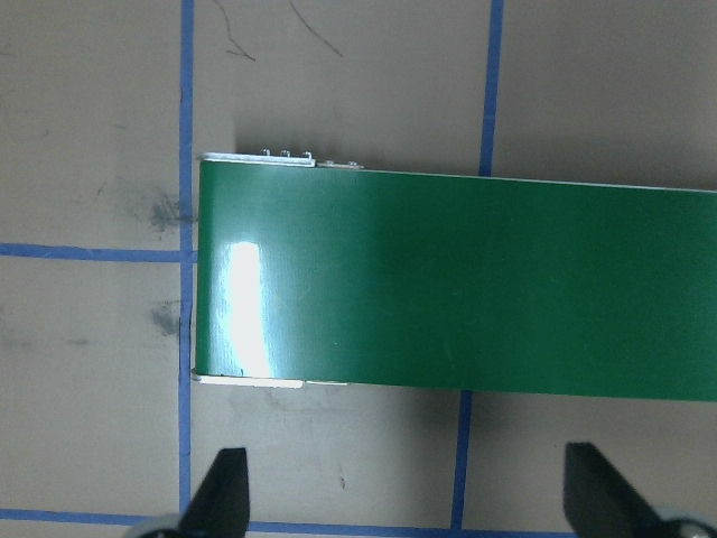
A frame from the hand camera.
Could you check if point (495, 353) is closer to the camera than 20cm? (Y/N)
N
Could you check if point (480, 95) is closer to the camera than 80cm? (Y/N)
Y
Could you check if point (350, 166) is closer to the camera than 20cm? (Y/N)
N
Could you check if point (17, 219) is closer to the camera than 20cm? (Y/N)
N
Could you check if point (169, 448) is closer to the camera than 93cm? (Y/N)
Y
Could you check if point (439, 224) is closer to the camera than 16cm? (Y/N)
N
